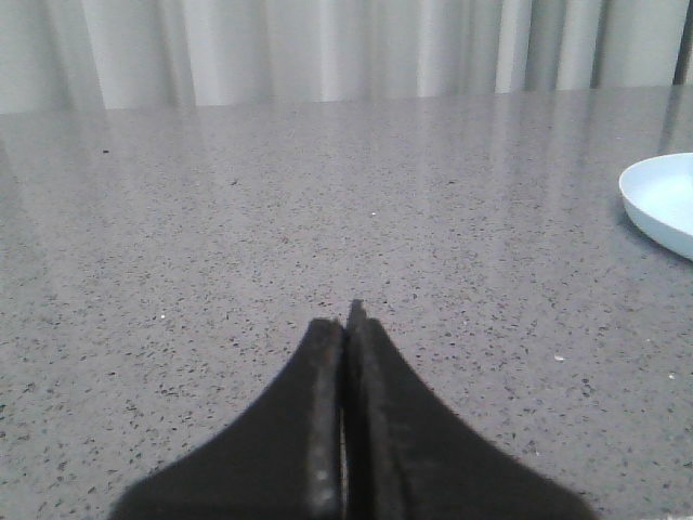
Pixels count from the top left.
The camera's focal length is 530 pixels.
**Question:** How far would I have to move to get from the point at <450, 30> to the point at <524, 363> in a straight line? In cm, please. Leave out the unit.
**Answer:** 58.9

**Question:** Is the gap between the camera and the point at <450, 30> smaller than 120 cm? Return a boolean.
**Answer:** True

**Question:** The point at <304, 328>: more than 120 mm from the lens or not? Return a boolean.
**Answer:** True

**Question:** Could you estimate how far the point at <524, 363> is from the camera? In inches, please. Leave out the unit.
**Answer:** 8.9

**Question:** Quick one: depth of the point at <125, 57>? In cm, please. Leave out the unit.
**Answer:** 71.2

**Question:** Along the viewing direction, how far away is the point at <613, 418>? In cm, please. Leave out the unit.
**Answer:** 19.8

